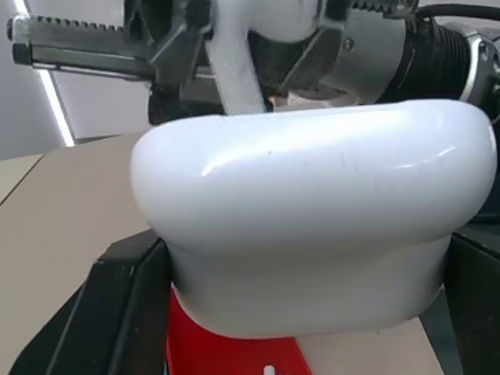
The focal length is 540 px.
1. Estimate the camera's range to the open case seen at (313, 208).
That's 0.078m.
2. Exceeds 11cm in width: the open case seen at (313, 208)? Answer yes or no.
No
